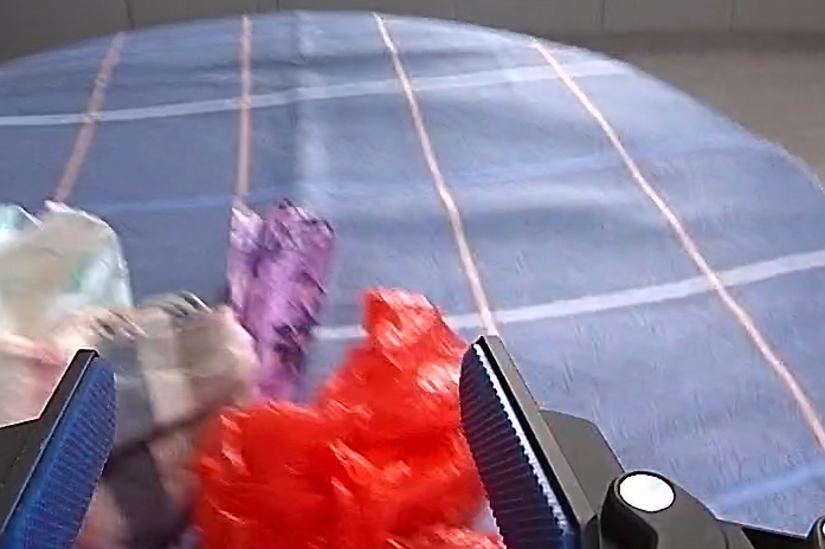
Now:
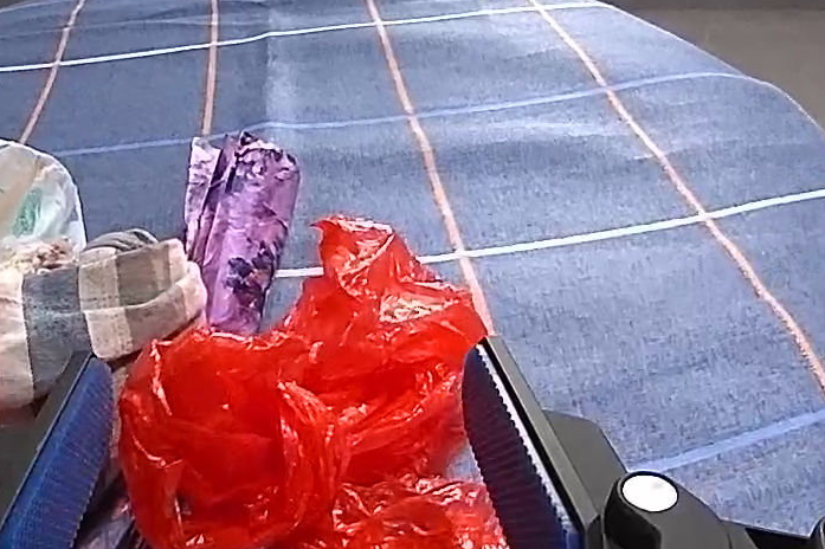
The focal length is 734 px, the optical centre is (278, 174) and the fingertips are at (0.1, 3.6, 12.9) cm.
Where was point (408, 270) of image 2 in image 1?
[444, 340]
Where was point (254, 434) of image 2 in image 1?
[307, 490]
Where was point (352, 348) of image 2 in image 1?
[393, 412]
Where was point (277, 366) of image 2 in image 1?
[329, 430]
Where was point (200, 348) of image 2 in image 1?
[265, 416]
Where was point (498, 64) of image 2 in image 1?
[521, 128]
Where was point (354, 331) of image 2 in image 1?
[395, 397]
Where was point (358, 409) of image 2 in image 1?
[398, 468]
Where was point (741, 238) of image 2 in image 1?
[748, 301]
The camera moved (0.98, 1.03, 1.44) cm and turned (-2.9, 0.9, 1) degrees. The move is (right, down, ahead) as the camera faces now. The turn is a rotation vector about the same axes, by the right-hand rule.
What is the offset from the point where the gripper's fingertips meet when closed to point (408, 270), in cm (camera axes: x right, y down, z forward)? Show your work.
In image 1: (444, 340)
Lens distortion: too large to triangulate
Depth ≈ 16.3 cm
Right of the camera = (x - centre x) * depth / focal length = (408 - 278) * 16.3 / 734 = 2.9 cm
Down from the camera = (y - centre y) * depth / focal length = (270 - 174) * 16.3 / 734 = 2.1 cm
From the fingertips = (right, down, depth) - fingertips = (2.9, 2.1, 16.3) - (0.1, 3.6, 12.9) = (2.8, -1.5, 3.4) cm
Would the fingertips close on that exact spot? no
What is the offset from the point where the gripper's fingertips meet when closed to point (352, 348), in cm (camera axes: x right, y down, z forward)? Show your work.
In image 1: (393, 412)
Lens distortion: too large to triangulate
Depth ≈ 14.6 cm
Right of the camera = (x - centre x) * depth / focal length = (352 - 278) * 14.6 / 734 = 1.5 cm
Down from the camera = (y - centre y) * depth / focal length = (348 - 174) * 14.6 / 734 = 3.5 cm
From the fingertips = (right, down, depth) - fingertips = (1.5, 3.5, 14.6) - (0.1, 3.6, 12.9) = (1.4, -0.1, 1.7) cm
Would the fingertips close on that exact spot? no
